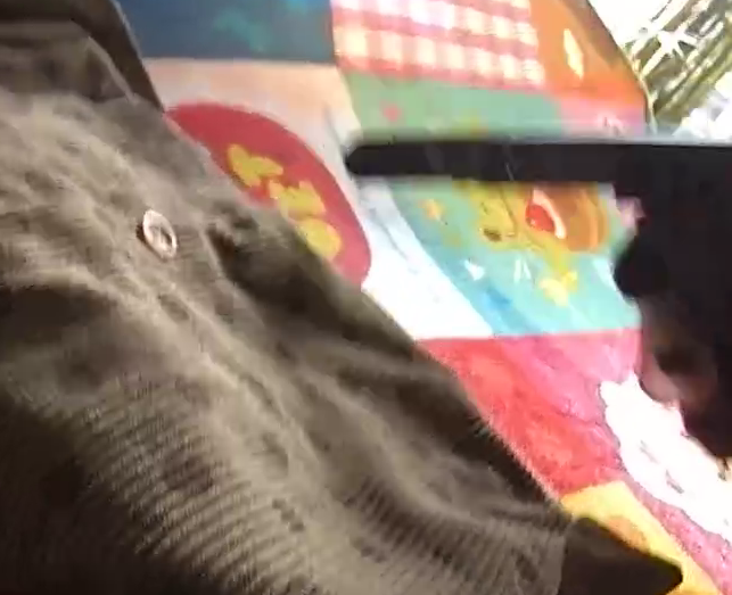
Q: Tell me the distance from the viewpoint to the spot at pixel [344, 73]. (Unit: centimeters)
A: 49.8
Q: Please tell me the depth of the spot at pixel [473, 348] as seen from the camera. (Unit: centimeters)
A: 40.9
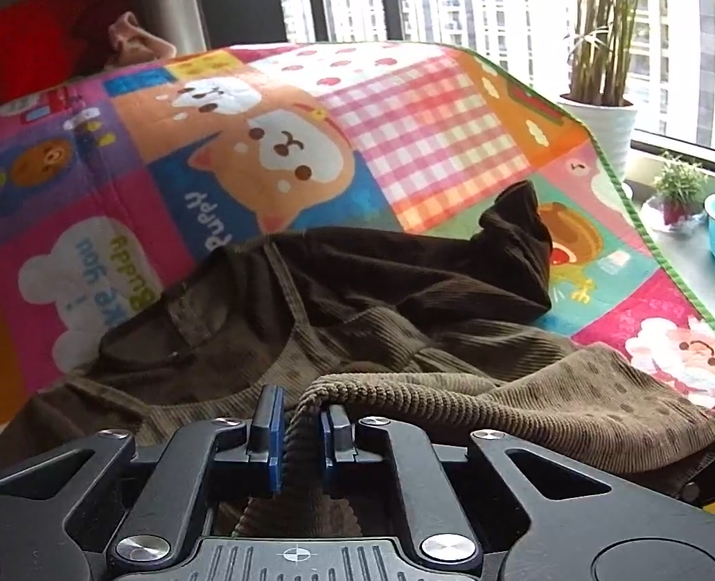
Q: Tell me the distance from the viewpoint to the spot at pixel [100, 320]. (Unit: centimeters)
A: 45.1
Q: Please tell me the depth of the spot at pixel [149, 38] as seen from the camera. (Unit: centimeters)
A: 75.0
